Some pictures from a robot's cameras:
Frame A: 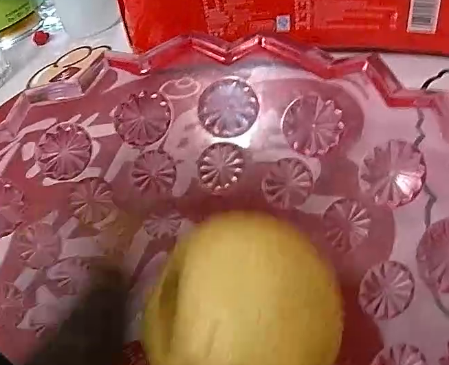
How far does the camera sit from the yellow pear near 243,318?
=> Its depth is about 10.4 cm.
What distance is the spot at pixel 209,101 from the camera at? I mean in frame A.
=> 20.4 cm, roughly.
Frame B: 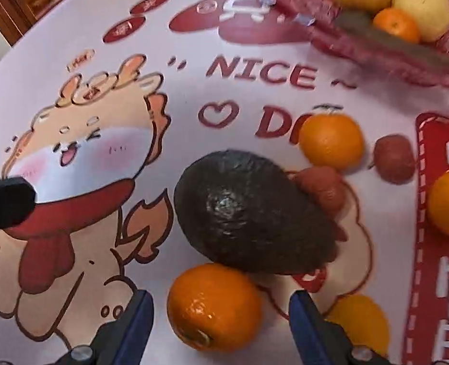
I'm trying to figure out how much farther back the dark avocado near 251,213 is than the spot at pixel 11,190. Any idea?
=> I'd say 4.8 cm.
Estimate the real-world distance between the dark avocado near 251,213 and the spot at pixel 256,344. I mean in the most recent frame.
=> Somewhere around 7.1 cm.
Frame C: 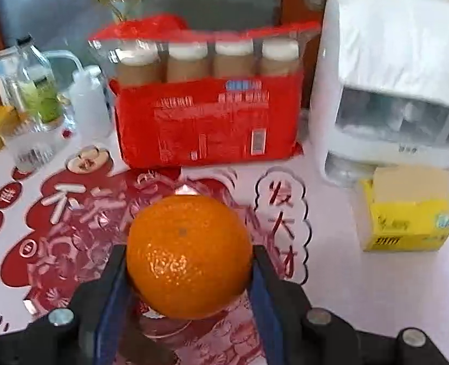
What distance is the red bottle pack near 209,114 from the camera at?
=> The camera is 46.2 cm from the red bottle pack near 209,114.
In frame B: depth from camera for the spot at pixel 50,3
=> Maybe 104.8 cm.
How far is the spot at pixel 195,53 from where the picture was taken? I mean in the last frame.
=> Close to 42.2 cm.
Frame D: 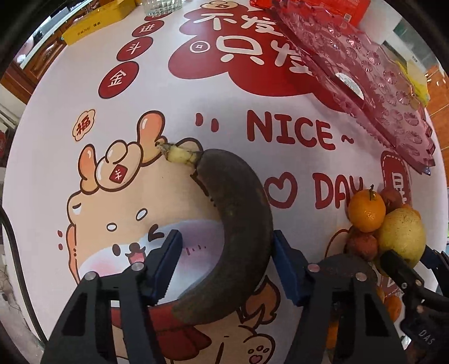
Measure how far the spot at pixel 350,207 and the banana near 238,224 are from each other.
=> About 10.4 cm.
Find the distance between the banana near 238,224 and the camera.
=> That's 10.0 cm.
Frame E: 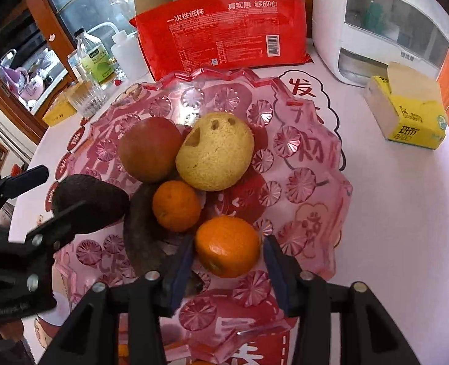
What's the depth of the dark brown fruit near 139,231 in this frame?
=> Somewhere near 14.5 cm.
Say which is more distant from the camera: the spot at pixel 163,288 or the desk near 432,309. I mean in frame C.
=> Farther: the desk near 432,309
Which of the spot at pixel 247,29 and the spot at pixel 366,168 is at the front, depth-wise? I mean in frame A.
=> The spot at pixel 366,168 is closer to the camera.
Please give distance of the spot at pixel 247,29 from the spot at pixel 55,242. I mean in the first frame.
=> Estimated: 19.0 cm.
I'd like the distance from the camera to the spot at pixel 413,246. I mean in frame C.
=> Roughly 40.6 cm from the viewpoint.
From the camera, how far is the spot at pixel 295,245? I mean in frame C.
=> It's about 43.3 cm away.
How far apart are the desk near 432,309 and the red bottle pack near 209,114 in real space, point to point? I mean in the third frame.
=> The distance is about 41.5 cm.
